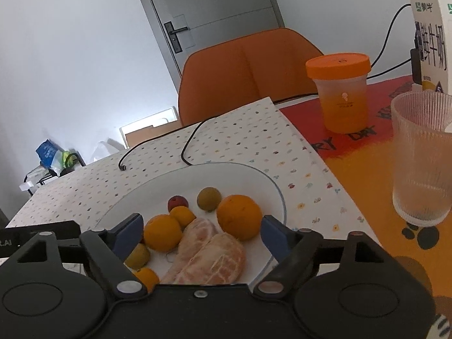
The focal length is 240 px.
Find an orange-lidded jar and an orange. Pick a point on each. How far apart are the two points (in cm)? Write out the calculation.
Orange-lidded jar: pixel (339, 75), depth ≈ 26.5 cm
Orange: pixel (239, 217), depth ≈ 19.5 cm
Offset in the image plane ≈ 21.7 cm
Depth offset = 26.5 − 19.5 = 7.0 cm
Total distance = √(offset in the image plane² + depth offset²) = √(21.7² + 7.0²) = 22.8 cm
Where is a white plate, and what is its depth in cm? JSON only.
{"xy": [149, 198], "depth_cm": 29.0}
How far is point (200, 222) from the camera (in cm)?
22.9
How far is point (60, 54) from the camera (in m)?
1.495
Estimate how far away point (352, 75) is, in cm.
25.7
